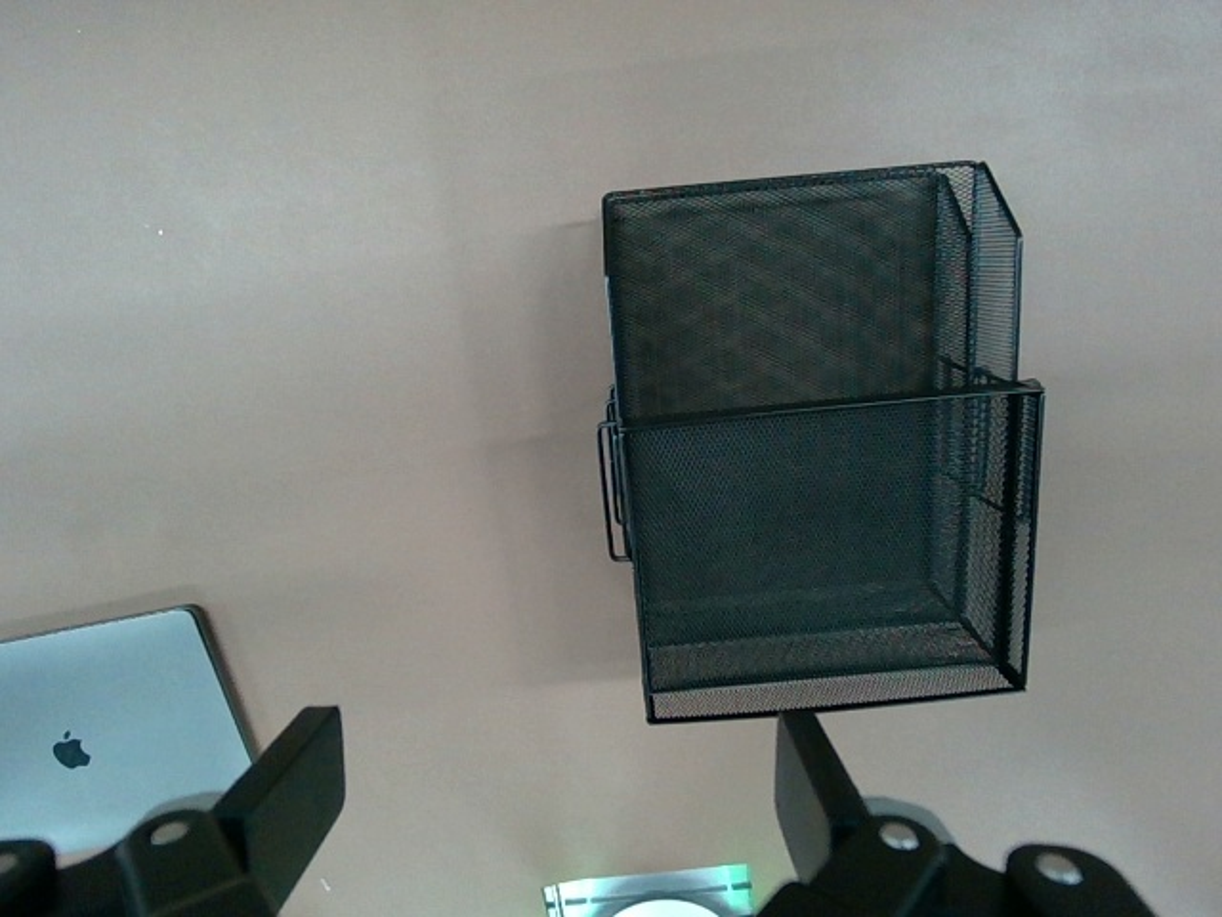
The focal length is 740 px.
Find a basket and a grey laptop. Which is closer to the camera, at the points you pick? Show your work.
Basket: at (821, 428), depth: about 57.8 cm
Grey laptop: at (121, 725), depth: about 64.1 cm
Depths: 57.8 < 64.1
Closer to the camera: basket
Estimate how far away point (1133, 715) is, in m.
0.652
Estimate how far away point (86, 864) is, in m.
0.105
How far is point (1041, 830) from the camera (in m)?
0.685
